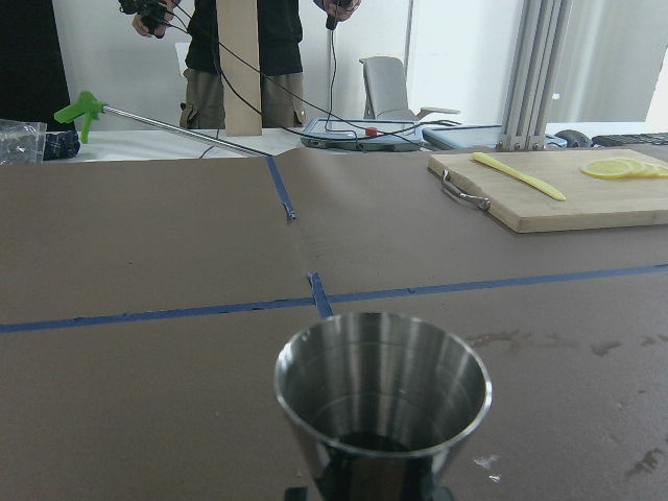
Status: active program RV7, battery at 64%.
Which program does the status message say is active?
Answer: RV7
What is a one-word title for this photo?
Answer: Workspace
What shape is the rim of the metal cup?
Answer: Round
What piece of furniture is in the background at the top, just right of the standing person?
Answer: Chair
depth of the jigger located at (383,387)
Answer in cm. Leave out the unit.
Answer: 18.1
